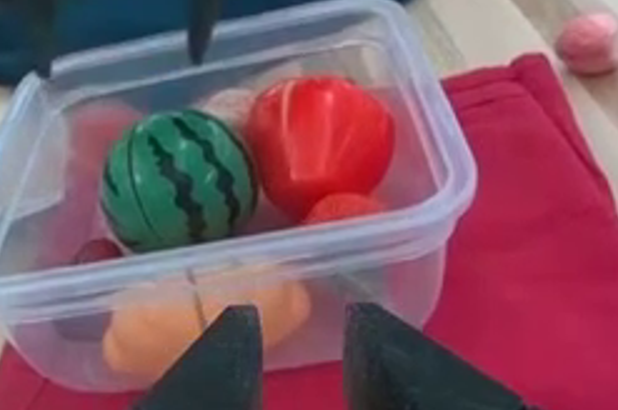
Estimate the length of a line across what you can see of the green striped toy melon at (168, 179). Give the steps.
True size: about 5.8 cm
Endpoints: (101, 191), (251, 165)
Size in pixels = sqrt((251 - 101)^2 + (191 - 165)^2) = 152 px
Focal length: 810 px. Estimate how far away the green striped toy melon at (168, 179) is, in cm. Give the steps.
Depth = focal length * true size / size in pixels = 810 * 5.8 / 152 = 30.9 cm
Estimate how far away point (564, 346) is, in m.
0.249
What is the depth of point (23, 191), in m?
0.319
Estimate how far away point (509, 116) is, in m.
0.360
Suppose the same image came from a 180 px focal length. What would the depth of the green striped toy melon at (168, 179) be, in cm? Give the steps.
Depth = focal length * true size / size in pixels = 180 * 5.8 / 152 = 6.9 cm
